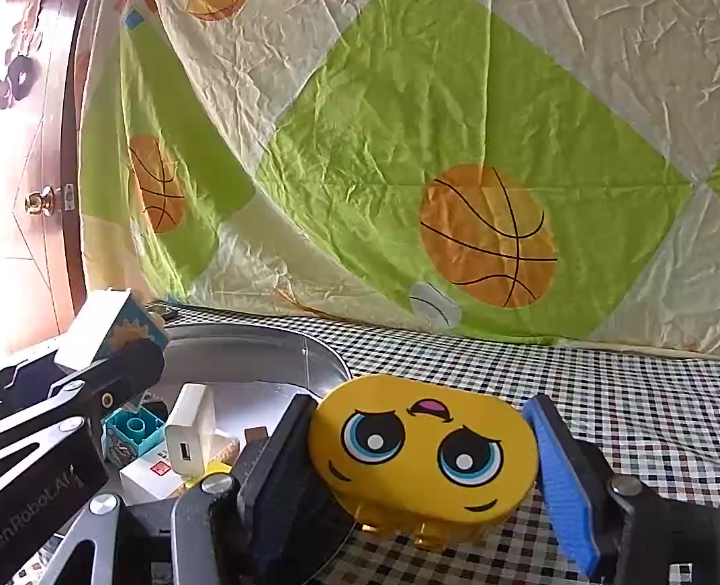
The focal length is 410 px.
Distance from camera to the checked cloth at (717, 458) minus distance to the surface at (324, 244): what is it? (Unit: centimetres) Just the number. -31.7
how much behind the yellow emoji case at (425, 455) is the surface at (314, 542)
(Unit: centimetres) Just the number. 7.7
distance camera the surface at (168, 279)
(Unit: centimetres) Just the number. 62.8
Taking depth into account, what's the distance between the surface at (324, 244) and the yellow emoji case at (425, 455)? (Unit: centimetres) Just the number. 44.5
